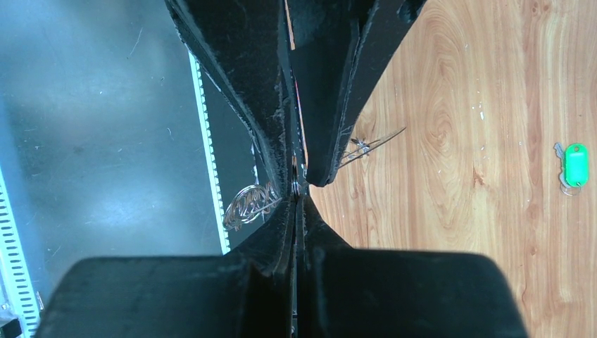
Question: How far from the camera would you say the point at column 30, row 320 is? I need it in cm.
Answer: 49.6

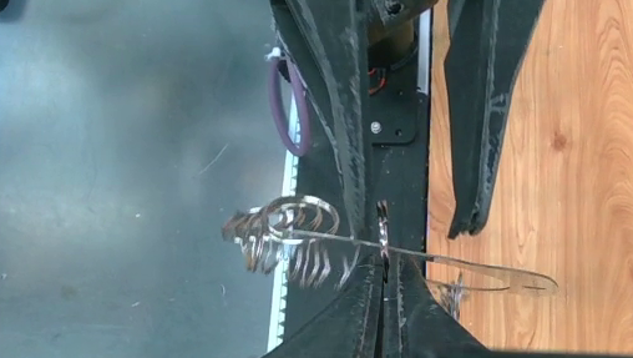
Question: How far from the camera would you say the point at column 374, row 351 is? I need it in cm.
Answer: 8.5

